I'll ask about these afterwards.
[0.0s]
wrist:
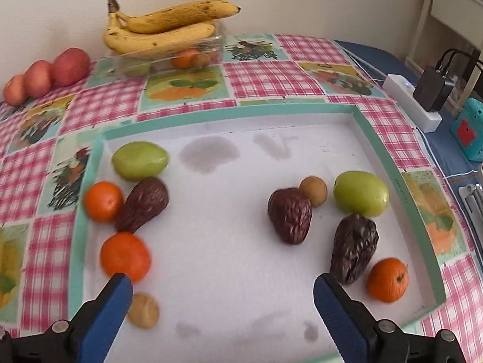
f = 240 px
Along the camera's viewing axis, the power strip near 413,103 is 25.7 cm out.
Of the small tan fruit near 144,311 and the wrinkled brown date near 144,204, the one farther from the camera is the wrinkled brown date.
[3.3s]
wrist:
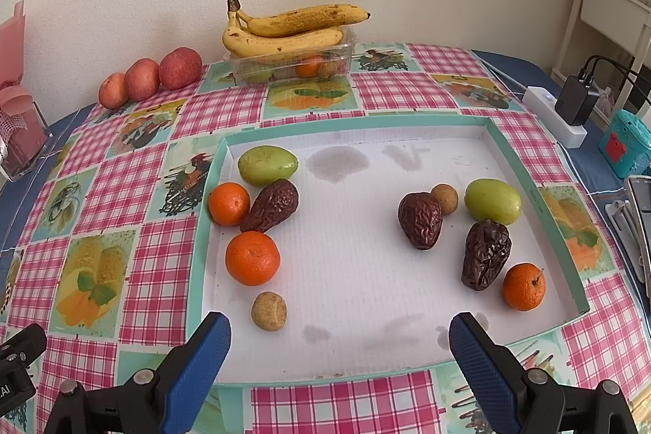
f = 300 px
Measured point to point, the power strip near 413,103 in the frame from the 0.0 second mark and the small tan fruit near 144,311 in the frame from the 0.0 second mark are 42.6 cm apart.
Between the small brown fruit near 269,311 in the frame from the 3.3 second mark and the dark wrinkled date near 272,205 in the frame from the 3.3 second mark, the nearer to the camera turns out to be the small brown fruit.
